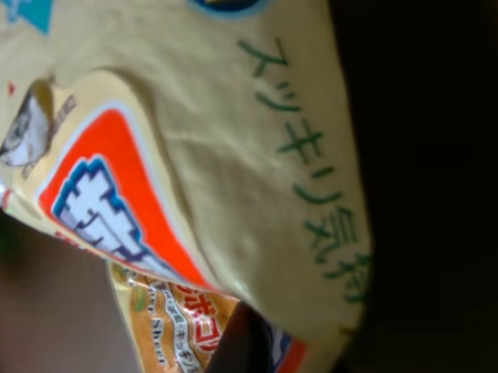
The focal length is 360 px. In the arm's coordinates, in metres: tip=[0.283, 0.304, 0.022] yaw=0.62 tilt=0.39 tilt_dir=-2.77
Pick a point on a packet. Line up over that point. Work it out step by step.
Packet: pixel (232, 211)
Going straight down, the gripper lands at: (301, 270)
Error right in the picture ≈ 0.000 m
Error up in the picture ≈ 0.039 m
Picture right, in the arm's axes = (cos(yaw), sin(yaw)) = (cos(0.62), sin(0.62)) = (0.814, 0.581)
Picture up, in the arm's axes = (-sin(yaw), cos(yaw)) = (-0.581, 0.814)
Move = error right · picture right + error up · picture up = 0.000 · (0.814, 0.581) + 0.039 · (-0.581, 0.814) = (-0.023, 0.032) m
Target = tip + move = (0.283, 0.304) + (-0.023, 0.032) = (0.260, 0.336) m
Distance to move = √((-0.023)² + 0.032²) = 0.039 m
Lined up before moving (within 0.02 m)? 0.039 ≥ 0.02, so no
